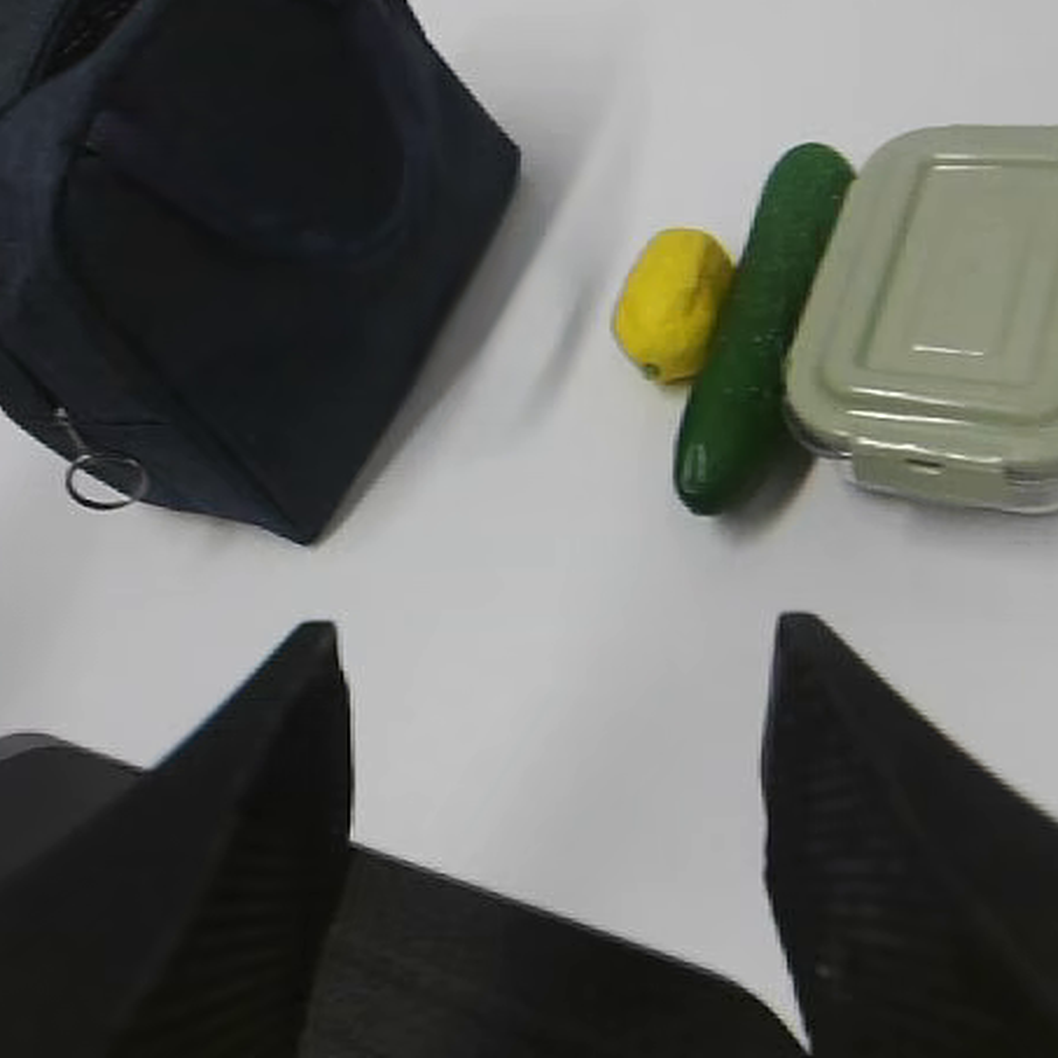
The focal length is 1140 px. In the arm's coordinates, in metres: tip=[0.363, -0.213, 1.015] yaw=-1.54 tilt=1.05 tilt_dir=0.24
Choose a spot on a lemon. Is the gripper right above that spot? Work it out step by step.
Lemon: pixel (680, 274)
Where the gripper would land: (844, 1014)
Error right in the picture ≈ -0.019 m
Error up in the picture ≈ 0.254 m
Picture right, in the arm's axes = (cos(yaw), sin(yaw)) = (cos(-1.54), sin(-1.54)) = (0.031, -1.000)
Picture up, in the arm's axes = (-sin(yaw), cos(yaw)) = (1.000, 0.031)
Move = error right × picture right + error up × picture up = -0.019 × (0.031, -1.000) + 0.254 × (1.000, 0.031) = (0.253, 0.027) m
Target = tip + move = (0.363, -0.213) + (0.253, 0.027) = (0.616, -0.186) m
Distance to move = √(0.253² + 0.027²) = 0.254 m
Lined up (within 0.02 m)? 0.254 ≥ 0.02, so no
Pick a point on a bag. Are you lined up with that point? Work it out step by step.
Bag: pixel (183, 188)
Where the gripper would land: (844, 1014)
Error right in the picture ≈ -0.166 m
Error up in the picture ≈ 0.248 m
Picture right, in the arm's axes = (cos(yaw), sin(yaw)) = (cos(-1.54), sin(-1.54)) = (0.031, -1.000)
Picture up, in the arm's axes = (-sin(yaw), cos(yaw)) = (1.000, 0.031)
Move = error right × picture right + error up × picture up = -0.166 × (0.031, -1.000) + 0.248 × (1.000, 0.031) = (0.243, 0.174) m
Target = tip + move = (0.363, -0.213) + (0.243, 0.174) = (0.606, -0.039) m
Distance to move = √(0.243² + 0.174²) = 0.299 m
Lined up (within 0.02 m)? 0.299 ≥ 0.02, so no
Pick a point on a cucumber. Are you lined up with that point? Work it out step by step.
Cucumber: pixel (732, 433)
Where the gripper would land: (844, 1014)
Error right in the picture ≈ -0.007 m
Error up in the picture ≈ 0.178 m
Picture right, in the arm's axes = (cos(yaw), sin(yaw)) = (cos(-1.54), sin(-1.54)) = (0.031, -1.000)
Picture up, in the arm's axes = (-sin(yaw), cos(yaw)) = (1.000, 0.031)
Move = error right × picture right + error up × picture up = -0.007 × (0.031, -1.000) + 0.178 × (1.000, 0.031) = (0.178, 0.013) m
Target = tip + move = (0.363, -0.213) + (0.178, 0.013) = (0.541, -0.200) m
Distance to move = √(0.178² + 0.013²) = 0.178 m
Lined up (within 0.02 m)? 0.178 ≥ 0.02, so no
